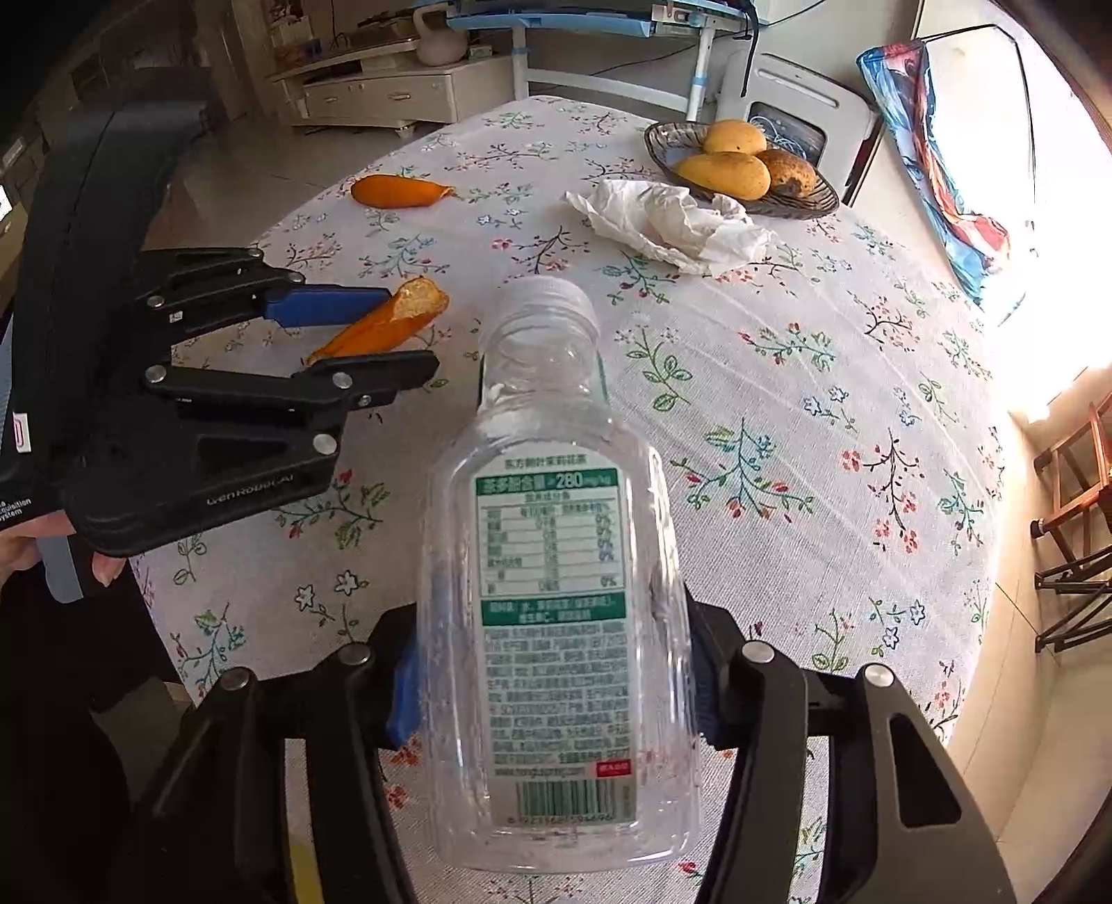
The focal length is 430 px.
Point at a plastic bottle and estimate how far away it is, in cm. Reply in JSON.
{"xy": [561, 761], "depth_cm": 6.3}
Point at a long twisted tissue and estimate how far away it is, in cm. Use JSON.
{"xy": [654, 218], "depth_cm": 17.6}
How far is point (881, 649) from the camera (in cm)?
11.3
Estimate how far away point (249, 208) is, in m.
1.079
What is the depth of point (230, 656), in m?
0.113
